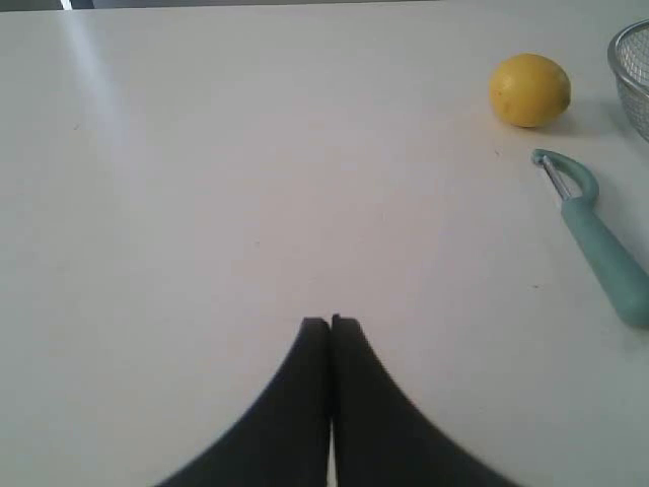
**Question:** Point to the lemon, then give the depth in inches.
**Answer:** column 528, row 89, 15.4 inches

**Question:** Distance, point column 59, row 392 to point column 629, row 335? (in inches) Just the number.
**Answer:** 11.5

